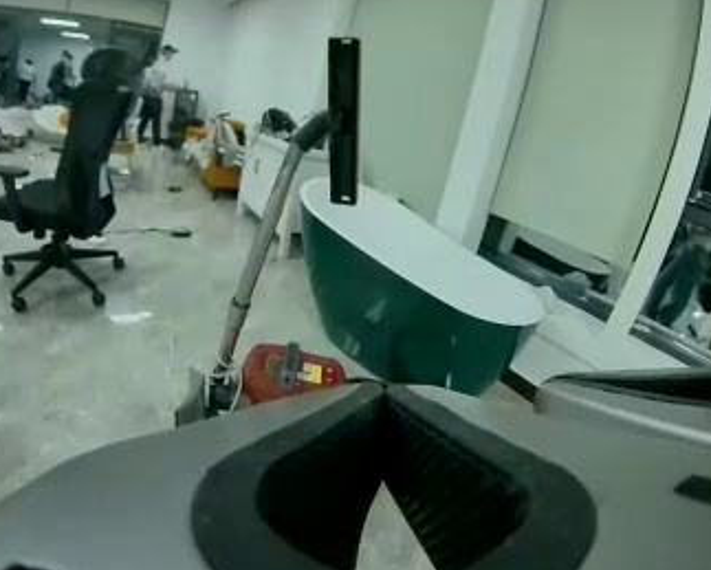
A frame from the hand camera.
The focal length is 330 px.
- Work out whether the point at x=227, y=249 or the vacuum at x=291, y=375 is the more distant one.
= point at x=227, y=249
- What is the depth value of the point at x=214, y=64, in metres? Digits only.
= 4.50
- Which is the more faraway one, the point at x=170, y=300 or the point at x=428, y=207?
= point at x=428, y=207
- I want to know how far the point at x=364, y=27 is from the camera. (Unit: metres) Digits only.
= 2.25
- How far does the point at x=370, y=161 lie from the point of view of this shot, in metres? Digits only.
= 2.39
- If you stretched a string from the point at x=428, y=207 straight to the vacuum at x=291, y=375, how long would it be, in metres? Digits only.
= 1.58
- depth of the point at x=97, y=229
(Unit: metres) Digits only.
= 1.35
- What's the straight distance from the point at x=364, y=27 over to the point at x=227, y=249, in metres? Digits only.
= 2.12
